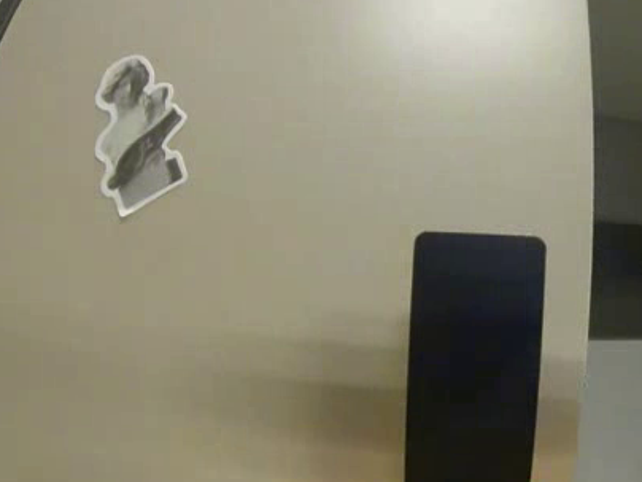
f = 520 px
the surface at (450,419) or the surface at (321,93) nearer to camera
the surface at (450,419)

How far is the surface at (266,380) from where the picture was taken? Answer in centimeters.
13.9 centimetres

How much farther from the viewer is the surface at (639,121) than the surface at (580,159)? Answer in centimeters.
24.2 centimetres

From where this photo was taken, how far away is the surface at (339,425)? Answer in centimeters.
13.4 centimetres

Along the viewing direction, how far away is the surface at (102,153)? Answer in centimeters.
15.6 centimetres

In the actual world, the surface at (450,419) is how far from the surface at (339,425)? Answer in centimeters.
4.3 centimetres

